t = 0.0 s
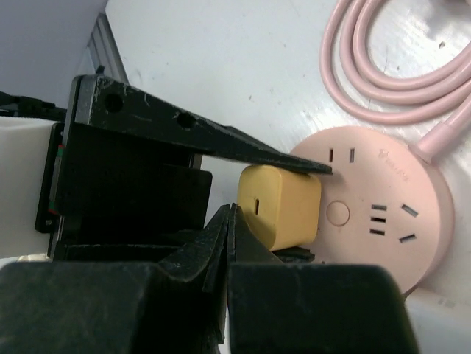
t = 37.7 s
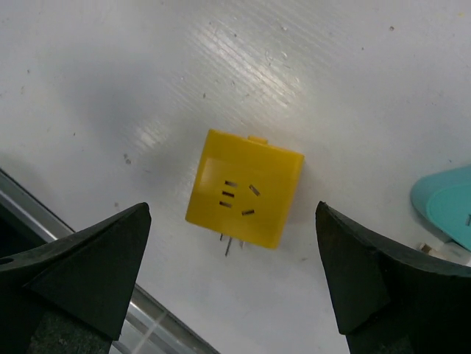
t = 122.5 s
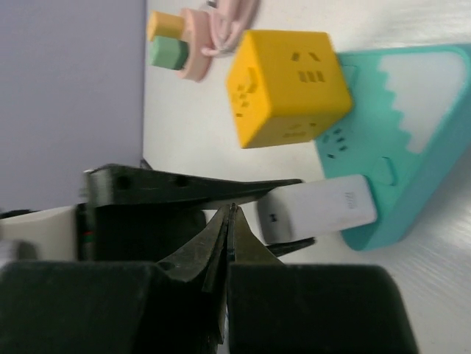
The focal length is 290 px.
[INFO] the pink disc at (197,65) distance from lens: 41.8cm
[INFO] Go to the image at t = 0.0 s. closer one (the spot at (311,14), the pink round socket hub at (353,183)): the pink round socket hub at (353,183)
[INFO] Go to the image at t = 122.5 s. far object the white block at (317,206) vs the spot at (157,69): the spot at (157,69)
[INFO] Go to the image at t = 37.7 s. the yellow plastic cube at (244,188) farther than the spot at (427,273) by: 10.5cm
